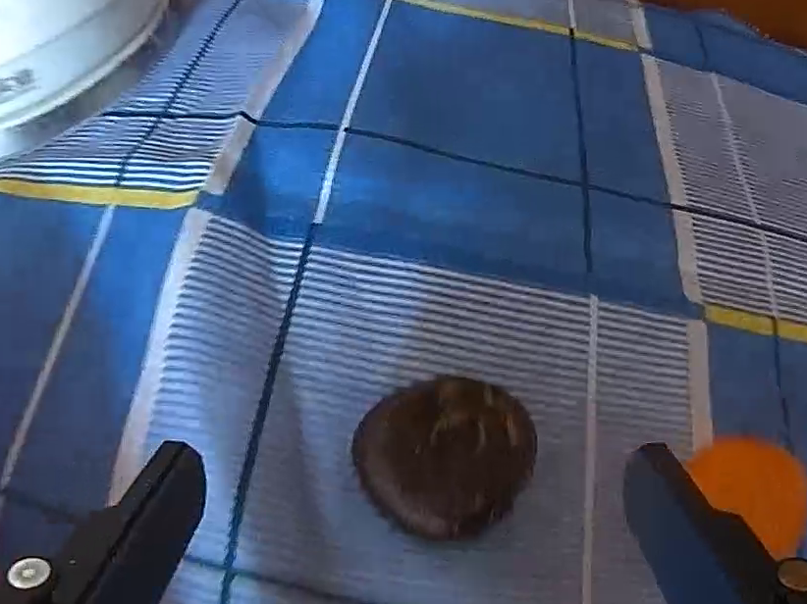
### If this photo were cut into a left photo and a right photo, which one, right or left, would the orange at (x=759, y=486) mostly fit into?
right

### After a horizontal flip of this frame, like a selfie preview, where would the orange at (x=759, y=486) appear: left or right?
left

